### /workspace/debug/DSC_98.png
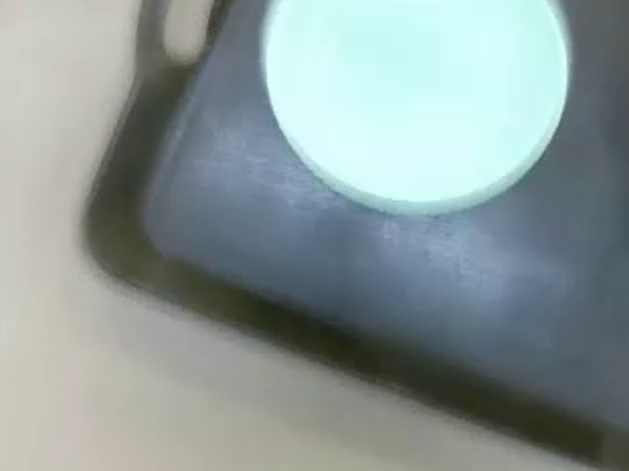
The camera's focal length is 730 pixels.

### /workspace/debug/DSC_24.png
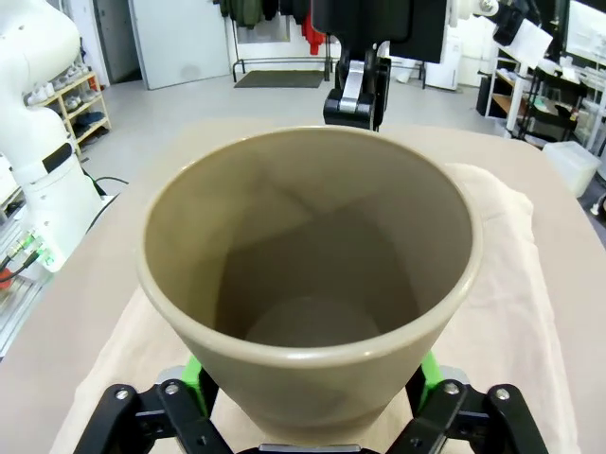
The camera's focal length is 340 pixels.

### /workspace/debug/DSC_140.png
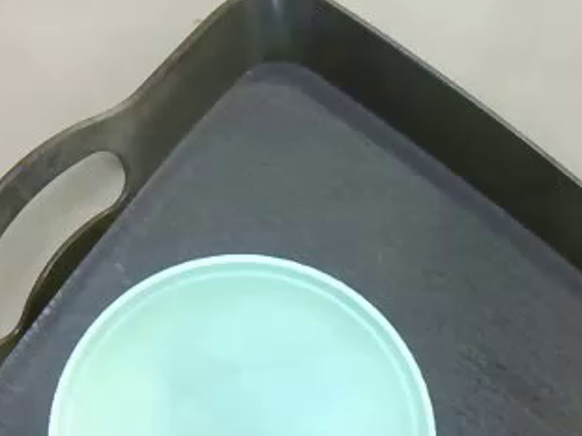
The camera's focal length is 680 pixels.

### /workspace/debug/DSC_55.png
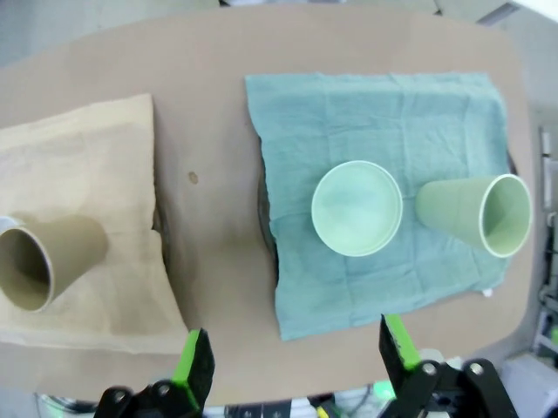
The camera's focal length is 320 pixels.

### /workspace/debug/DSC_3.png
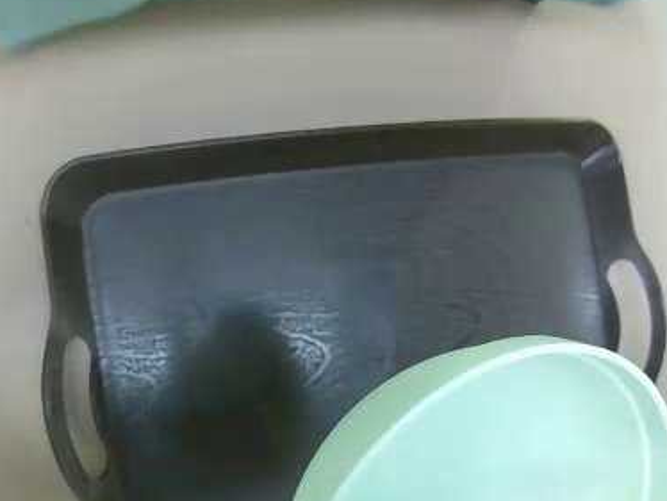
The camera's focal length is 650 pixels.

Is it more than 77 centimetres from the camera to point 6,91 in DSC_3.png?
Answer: nope
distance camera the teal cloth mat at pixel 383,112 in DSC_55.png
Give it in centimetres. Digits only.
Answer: 36.6
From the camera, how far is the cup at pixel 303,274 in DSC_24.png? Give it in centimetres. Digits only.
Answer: 14.8
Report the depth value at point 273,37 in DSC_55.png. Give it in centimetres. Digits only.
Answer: 38.1
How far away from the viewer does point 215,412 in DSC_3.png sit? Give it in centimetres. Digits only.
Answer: 34.5
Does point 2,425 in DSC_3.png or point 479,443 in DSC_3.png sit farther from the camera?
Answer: point 2,425 in DSC_3.png
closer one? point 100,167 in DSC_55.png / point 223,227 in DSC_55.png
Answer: point 100,167 in DSC_55.png
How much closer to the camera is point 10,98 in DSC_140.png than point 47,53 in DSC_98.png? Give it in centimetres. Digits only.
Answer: 6.3
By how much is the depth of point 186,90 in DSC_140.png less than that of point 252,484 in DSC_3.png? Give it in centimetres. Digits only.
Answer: 8.4
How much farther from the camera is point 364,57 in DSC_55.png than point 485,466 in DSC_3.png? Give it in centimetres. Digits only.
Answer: 21.0
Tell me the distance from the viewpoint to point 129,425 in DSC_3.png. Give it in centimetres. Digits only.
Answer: 33.3
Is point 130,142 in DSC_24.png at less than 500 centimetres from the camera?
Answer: yep
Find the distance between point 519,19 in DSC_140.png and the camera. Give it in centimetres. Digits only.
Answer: 30.8
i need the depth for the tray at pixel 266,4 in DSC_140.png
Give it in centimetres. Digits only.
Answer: 26.8
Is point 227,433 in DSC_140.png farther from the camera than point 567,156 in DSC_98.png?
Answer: nope
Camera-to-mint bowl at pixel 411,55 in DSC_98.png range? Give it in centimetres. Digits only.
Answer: 29.2
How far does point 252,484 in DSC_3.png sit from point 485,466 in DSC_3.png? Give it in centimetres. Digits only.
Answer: 21.7
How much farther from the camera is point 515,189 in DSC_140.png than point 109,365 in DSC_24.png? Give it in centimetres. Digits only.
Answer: 5.0
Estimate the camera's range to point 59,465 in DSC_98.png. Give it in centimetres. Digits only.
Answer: 33.7
